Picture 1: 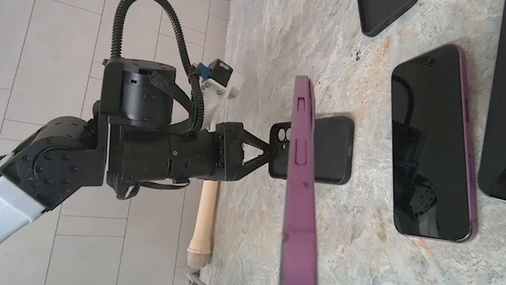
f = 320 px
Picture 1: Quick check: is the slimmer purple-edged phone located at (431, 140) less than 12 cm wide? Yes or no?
Yes

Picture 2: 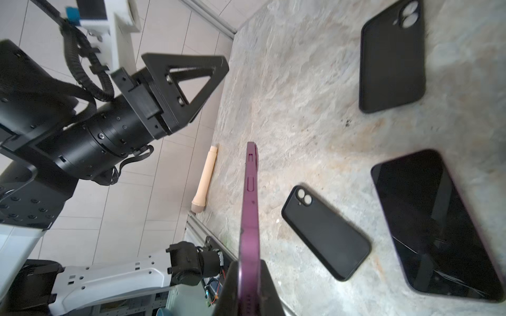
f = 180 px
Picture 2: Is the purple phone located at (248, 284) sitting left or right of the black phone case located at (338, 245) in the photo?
Left

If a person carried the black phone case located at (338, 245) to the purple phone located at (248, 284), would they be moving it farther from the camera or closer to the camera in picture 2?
Closer

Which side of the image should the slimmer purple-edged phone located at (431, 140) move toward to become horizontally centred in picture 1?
Left

